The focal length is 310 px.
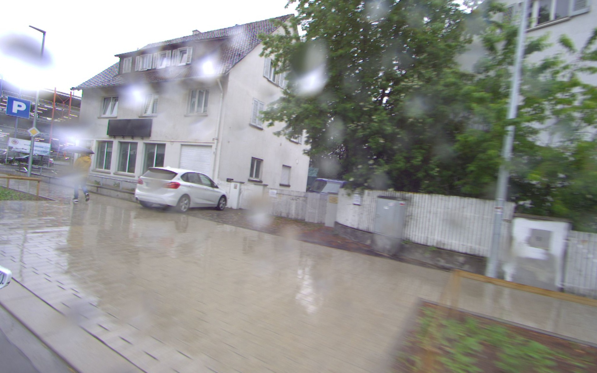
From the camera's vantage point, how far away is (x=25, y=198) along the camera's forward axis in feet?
35.3

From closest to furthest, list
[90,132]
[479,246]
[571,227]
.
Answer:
1. [571,227]
2. [479,246]
3. [90,132]

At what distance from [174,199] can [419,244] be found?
26.2 ft

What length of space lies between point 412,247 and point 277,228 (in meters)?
4.49

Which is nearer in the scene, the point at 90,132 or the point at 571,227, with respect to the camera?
the point at 571,227

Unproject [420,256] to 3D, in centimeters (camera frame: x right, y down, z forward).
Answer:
(290, 142, 737)

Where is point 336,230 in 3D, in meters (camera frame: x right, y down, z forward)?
(1.28, 1.18, 10.62)

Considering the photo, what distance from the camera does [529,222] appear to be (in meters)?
6.12

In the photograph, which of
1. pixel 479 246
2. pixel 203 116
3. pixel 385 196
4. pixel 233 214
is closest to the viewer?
pixel 479 246

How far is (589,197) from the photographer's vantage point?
20.7 ft

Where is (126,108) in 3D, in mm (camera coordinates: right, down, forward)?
(-11240, -5393, 19855)

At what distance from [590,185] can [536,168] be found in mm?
972

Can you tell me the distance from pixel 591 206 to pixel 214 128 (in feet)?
47.8

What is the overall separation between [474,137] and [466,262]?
2.59m

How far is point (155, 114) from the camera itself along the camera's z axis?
1877cm

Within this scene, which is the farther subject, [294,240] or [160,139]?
[160,139]

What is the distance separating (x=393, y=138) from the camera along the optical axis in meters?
8.93

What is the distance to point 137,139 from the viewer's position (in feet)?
62.7

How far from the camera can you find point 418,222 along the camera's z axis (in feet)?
24.9

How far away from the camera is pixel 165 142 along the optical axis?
17.7m

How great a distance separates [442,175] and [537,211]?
2.13 meters

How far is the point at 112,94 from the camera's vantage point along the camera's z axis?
20.7m
